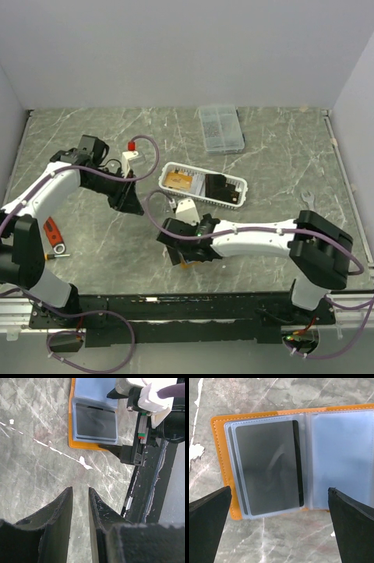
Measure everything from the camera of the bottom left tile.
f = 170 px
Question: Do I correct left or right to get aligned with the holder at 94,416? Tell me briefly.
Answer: From what I can see, right.

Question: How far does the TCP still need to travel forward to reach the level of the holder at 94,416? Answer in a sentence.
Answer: The holder at 94,416 is 177 mm ahead.

